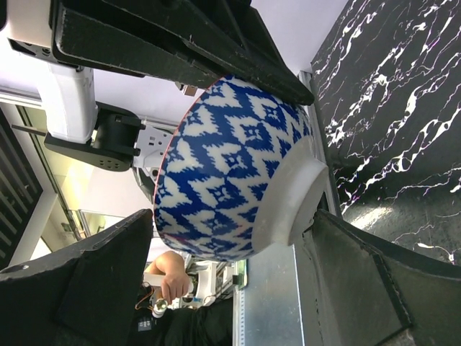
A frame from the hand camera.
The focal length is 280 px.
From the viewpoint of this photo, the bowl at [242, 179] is 11.9 centimetres away.
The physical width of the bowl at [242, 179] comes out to 7.9 centimetres.
